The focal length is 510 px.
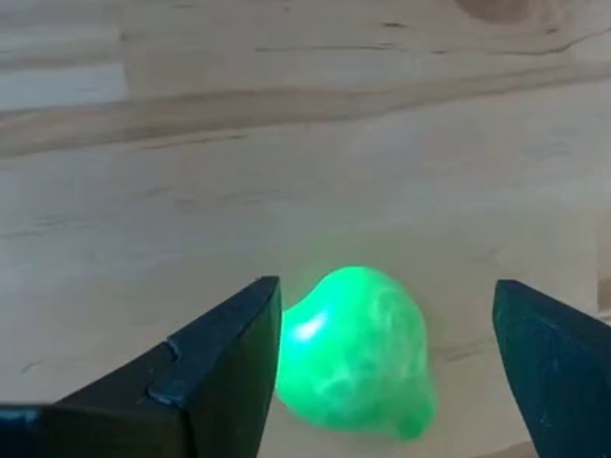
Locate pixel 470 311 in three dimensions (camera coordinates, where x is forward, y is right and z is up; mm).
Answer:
(161, 54, -27)

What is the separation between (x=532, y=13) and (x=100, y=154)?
129 millimetres

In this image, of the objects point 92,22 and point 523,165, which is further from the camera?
point 523,165

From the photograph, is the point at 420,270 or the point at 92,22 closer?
the point at 92,22

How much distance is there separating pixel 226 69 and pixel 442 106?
6.3cm

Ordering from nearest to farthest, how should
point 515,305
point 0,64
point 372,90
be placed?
point 515,305 → point 0,64 → point 372,90

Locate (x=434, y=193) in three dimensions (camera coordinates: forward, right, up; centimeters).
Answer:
(15.0, 3.9, 1.1)

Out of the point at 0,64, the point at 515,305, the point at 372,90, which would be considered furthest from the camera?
the point at 372,90

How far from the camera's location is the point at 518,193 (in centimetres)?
15.6

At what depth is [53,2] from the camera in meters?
0.118

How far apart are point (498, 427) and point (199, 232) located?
12.4cm

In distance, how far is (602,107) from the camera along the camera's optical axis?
0.157m

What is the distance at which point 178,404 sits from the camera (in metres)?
0.059

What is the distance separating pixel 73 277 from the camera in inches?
5.21

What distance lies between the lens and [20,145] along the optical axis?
0.123 m

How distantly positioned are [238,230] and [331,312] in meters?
0.034

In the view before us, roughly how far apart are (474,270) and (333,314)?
0.053 meters

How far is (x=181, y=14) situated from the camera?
0.125 m

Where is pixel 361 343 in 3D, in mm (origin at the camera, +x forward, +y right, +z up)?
(134, 15, -30)

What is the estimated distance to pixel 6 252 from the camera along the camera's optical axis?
12.8 centimetres

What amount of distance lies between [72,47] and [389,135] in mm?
84

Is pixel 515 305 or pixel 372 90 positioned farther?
pixel 372 90

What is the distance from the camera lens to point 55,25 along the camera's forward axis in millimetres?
120
